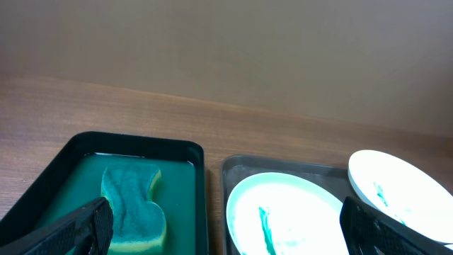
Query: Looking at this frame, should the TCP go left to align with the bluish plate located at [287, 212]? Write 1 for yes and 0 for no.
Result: 0
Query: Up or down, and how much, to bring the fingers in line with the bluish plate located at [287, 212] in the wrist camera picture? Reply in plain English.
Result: Moving 176 mm down aligns it.
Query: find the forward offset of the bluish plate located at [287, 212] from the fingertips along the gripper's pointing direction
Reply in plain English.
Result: 168 mm ahead.
